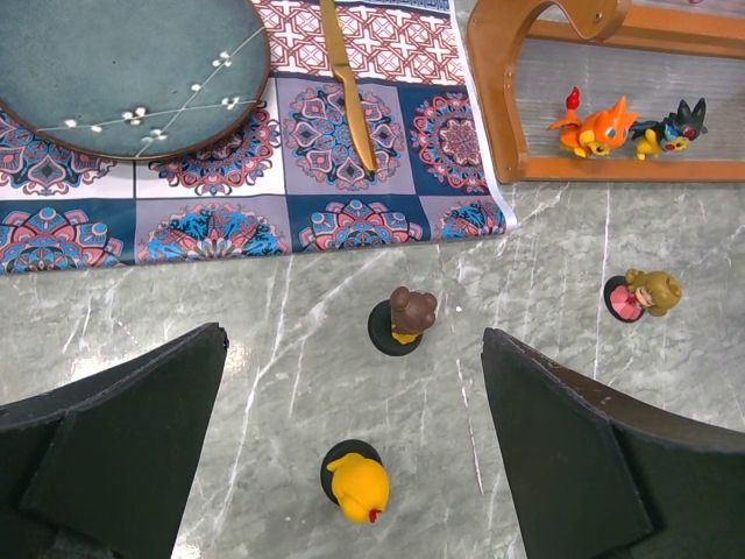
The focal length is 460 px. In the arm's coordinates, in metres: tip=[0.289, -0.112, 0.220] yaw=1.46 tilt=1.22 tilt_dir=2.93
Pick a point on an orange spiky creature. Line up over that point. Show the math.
Orange spiky creature: at (598, 134)
Going straight down, the gripper lands at: (291, 391)
Gap right in the image: about 0.241 m
Gap up in the image: about 0.218 m
Image right, in the arm's axes = (cos(yaw), sin(yaw)) = (cos(1.46), sin(1.46)) = (0.111, 0.994)
Image up, in the arm's axes = (-sin(yaw), cos(yaw)) = (-0.994, 0.111)
Move = gap right * image right + gap up * image up = 0.241 * (0.111, 0.994) + 0.218 * (-0.994, 0.111) = (-0.190, 0.264) m
Goal = tip + move = (0.289, -0.112) + (-0.190, 0.264) = (0.099, 0.152) m
Length of the move = sqrt((-0.190)^2 + 0.264^2) = 0.325 m
Already lined up (within 0.02 m)? 0.325 >= 0.02, so no
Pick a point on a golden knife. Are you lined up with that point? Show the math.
Golden knife: at (330, 20)
Going straight down, the gripper lands at: (291, 391)
Gap right in the image: about 0.012 m
Gap up in the image: about 0.348 m
Image right, in the arm's axes = (cos(yaw), sin(yaw)) = (cos(1.46), sin(1.46)) = (0.111, 0.994)
Image up, in the arm's axes = (-sin(yaw), cos(yaw)) = (-0.994, 0.111)
Move = gap right * image right + gap up * image up = 0.012 * (0.111, 0.994) + 0.348 * (-0.994, 0.111) = (-0.345, 0.051) m
Goal = tip + move = (0.289, -0.112) + (-0.345, 0.051) = (-0.056, -0.061) m
Length of the move = sqrt((-0.345)^2 + 0.051^2) = 0.349 m
Lined up (within 0.02 m)? 0.349 >= 0.02, so no
